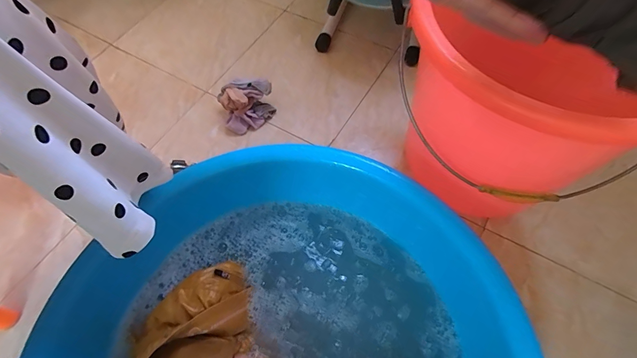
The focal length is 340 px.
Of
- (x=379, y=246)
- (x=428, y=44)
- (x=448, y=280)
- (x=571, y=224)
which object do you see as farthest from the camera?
(x=571, y=224)

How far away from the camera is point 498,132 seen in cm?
36.3

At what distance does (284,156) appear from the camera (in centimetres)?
43.6

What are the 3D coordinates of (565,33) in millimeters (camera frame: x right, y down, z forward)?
(162, -95, 221)

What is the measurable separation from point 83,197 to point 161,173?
0.106 metres

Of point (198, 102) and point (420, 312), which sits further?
point (198, 102)

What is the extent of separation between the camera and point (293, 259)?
45.5 cm

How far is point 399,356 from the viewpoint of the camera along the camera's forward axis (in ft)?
1.300

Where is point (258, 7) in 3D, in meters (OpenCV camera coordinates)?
(-0.148, -0.426, 0.835)

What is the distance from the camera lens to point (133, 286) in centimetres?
44.6

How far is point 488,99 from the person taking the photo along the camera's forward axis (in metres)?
0.297

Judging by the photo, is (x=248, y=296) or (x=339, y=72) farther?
(x=339, y=72)

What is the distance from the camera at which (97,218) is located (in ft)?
0.851

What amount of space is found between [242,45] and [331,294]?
0.618 metres

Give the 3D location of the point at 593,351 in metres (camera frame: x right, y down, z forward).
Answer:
(0.370, 0.232, 0.451)

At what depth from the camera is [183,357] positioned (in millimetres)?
382

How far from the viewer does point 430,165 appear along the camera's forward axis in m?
0.491

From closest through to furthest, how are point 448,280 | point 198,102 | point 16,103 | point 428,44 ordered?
point 16,103, point 428,44, point 448,280, point 198,102

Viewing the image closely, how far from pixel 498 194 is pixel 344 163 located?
19.5 centimetres

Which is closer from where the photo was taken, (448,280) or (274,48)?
(448,280)

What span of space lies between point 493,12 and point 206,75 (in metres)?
0.639

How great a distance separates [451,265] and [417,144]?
19.1 centimetres

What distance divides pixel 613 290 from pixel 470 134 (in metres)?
0.343
